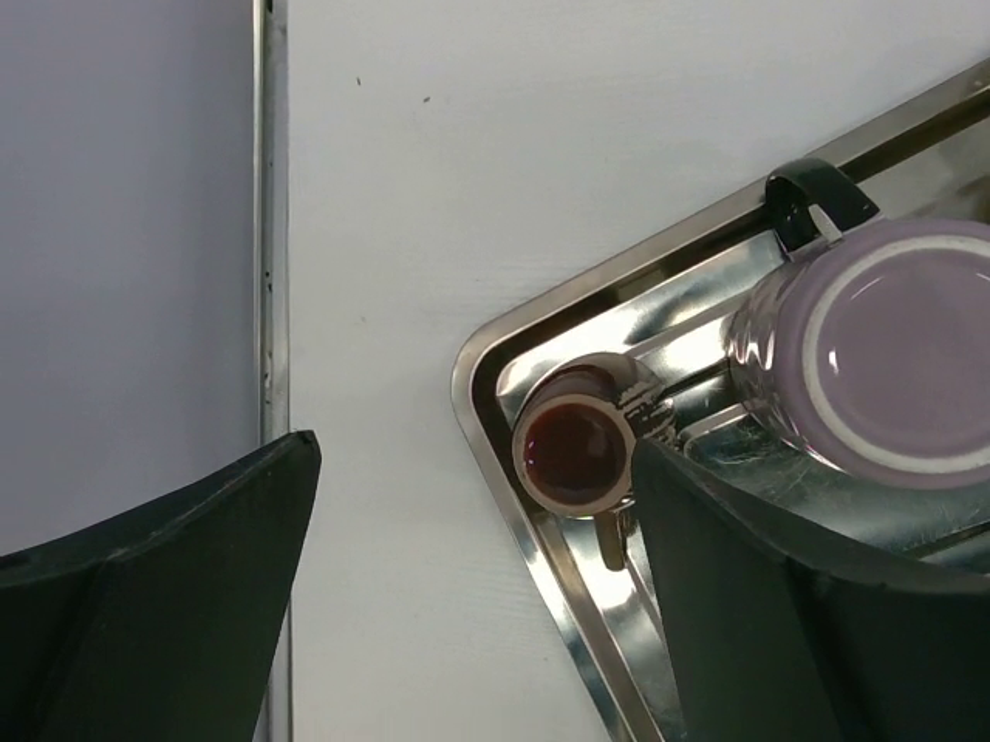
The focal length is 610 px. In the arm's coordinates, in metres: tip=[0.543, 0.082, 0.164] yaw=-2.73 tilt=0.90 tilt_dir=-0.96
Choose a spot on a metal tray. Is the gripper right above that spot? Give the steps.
Metal tray: at (658, 302)
Going straight down, the gripper lands at: (522, 426)
Error right in the image: about 0.045 m
Error up in the image: about 0.051 m
Image right, in the arm's axes = (cos(yaw), sin(yaw)) = (cos(-2.73), sin(-2.73)) = (-0.916, -0.400)
Image up, in the arm's axes = (-sin(yaw), cos(yaw)) = (0.400, -0.916)
Move = error right * image right + error up * image up = 0.045 * (-0.916, -0.400) + 0.051 * (0.400, -0.916) = (-0.021, -0.065) m
New position = tip + move = (0.543, 0.082) + (-0.021, -0.065) = (0.522, 0.017) m
Distance to move = sqrt((-0.021)^2 + (-0.065)^2) = 0.068 m
Lined up (within 0.02 m)? 0.068 >= 0.02, so no
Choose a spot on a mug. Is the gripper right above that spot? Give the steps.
Mug: at (860, 340)
Going straight down, the gripper lands at: (522, 426)
Error right in the image: about 0.103 m
Error up in the image: about 0.029 m
Image right, in the arm's axes = (cos(yaw), sin(yaw)) = (cos(-2.73), sin(-2.73)) = (-0.916, -0.400)
Image up, in the arm's axes = (-sin(yaw), cos(yaw)) = (0.400, -0.916)
Move = error right * image right + error up * image up = 0.103 * (-0.916, -0.400) + 0.029 * (0.400, -0.916) = (-0.083, -0.068) m
New position = tip + move = (0.543, 0.082) + (-0.083, -0.068) = (0.460, 0.014) m
Distance to move = sqrt((-0.083)^2 + (-0.068)^2) = 0.107 m
Lined up (within 0.02 m)? 0.107 >= 0.02, so no
